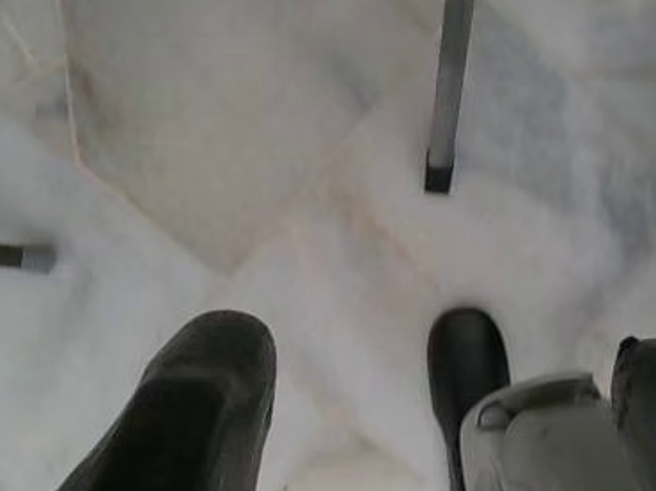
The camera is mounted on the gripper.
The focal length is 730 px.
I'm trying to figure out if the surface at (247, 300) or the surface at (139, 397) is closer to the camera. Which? The surface at (139, 397)
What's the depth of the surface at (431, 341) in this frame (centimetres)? 63.2 centimetres
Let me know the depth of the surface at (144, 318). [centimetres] 66.8 centimetres
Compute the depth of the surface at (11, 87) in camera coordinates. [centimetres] 68.0 centimetres
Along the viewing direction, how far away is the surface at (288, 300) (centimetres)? 65.4 centimetres
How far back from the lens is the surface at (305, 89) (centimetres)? 65.0 centimetres
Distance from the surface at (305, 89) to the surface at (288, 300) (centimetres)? 18.9 centimetres
